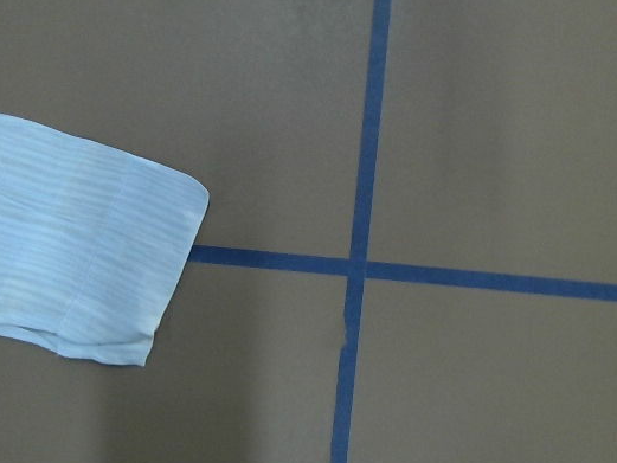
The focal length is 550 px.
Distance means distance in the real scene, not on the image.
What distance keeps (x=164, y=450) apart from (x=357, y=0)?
285mm

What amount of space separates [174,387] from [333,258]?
0.119m

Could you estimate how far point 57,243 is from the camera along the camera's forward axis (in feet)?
1.038

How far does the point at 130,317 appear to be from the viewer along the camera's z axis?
313 millimetres

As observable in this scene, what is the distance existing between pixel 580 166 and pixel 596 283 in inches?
2.72

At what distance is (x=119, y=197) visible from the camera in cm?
31.6

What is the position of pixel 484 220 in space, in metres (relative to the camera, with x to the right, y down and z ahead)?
(0.103, -0.006, 0.317)

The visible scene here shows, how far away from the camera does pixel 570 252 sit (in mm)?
317

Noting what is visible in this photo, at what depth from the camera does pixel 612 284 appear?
31.6 cm

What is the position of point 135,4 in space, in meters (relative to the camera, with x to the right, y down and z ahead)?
(-0.100, -0.132, 0.322)

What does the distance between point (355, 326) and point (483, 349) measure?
7.6cm

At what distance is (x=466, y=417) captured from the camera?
0.316m

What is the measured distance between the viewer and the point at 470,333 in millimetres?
316

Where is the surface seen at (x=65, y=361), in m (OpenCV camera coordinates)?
(-0.141, 0.076, 0.319)

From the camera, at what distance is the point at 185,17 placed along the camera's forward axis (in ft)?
1.054

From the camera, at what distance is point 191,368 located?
0.318 m

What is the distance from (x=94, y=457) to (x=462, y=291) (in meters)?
0.235

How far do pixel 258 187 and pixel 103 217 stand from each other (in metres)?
0.091
